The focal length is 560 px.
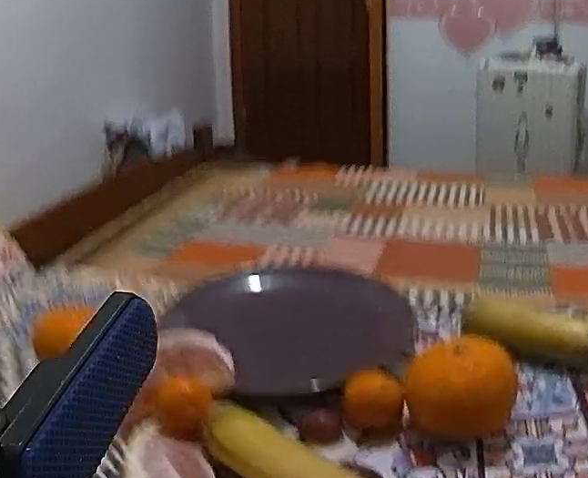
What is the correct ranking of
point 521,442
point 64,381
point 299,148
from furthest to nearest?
point 299,148, point 521,442, point 64,381

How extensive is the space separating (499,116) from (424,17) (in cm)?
58.5

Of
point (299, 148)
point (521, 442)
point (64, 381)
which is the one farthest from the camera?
point (299, 148)

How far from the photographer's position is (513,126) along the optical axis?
5.843 ft

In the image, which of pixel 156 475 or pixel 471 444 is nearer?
pixel 156 475

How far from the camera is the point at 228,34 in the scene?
9.789ft

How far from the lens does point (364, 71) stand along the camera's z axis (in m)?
2.813

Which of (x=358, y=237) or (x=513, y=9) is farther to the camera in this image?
(x=513, y=9)

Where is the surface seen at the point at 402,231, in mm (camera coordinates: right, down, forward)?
(218, -13, 1120)

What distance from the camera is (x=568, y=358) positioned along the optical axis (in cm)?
34.8

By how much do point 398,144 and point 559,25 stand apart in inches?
32.71

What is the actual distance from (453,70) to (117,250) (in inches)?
62.63

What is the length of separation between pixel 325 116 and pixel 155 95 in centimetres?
95.2

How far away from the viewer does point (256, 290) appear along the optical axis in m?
0.491

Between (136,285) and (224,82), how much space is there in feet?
8.914

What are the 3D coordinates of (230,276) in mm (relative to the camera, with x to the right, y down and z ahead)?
(-56, 34, 499)

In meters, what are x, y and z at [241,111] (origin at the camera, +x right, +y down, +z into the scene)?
(-0.305, -0.712, 3.135)

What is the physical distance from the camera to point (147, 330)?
0.117 metres

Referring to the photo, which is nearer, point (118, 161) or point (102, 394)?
point (102, 394)

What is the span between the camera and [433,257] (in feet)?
3.279

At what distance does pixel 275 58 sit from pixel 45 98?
1506 millimetres

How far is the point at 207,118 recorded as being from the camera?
3078 mm

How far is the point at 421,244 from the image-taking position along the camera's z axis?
1.050 meters
